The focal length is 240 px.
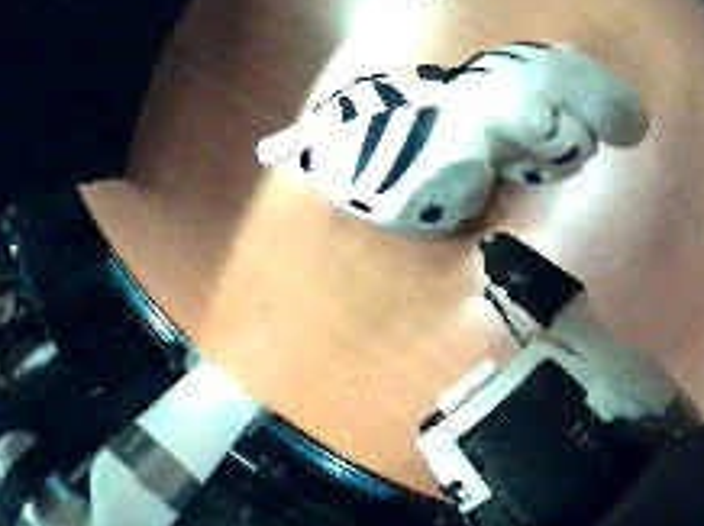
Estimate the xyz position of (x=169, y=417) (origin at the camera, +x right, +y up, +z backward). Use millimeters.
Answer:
(-181, -154, -178)

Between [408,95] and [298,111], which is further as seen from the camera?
[298,111]

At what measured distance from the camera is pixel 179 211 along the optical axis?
0.16 m

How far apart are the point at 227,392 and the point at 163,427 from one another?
0.08 metres

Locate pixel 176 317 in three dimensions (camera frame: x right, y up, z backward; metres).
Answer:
(-0.175, -0.055, -0.206)

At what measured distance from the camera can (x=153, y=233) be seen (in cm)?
17.8

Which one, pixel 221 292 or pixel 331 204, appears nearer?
pixel 331 204

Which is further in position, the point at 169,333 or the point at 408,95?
the point at 169,333

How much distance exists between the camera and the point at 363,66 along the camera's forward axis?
9.4 centimetres

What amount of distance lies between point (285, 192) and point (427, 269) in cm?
8.5

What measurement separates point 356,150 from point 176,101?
16.7 centimetres

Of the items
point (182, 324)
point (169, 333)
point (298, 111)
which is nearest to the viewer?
point (298, 111)

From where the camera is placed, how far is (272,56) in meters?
0.10

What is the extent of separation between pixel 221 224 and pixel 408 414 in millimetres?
183

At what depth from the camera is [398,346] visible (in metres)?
0.14

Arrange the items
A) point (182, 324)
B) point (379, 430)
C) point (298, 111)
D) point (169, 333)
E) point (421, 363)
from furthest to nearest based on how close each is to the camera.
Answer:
point (169, 333) > point (182, 324) > point (379, 430) > point (421, 363) > point (298, 111)

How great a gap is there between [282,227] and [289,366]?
105 mm

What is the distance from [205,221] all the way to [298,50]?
122 mm

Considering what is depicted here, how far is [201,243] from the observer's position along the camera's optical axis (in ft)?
0.52

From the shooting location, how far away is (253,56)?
106mm

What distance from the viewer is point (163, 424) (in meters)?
0.17

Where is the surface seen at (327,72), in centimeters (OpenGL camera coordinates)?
(-1.2, 9.3, -10.0)

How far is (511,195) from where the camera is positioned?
0.09 m
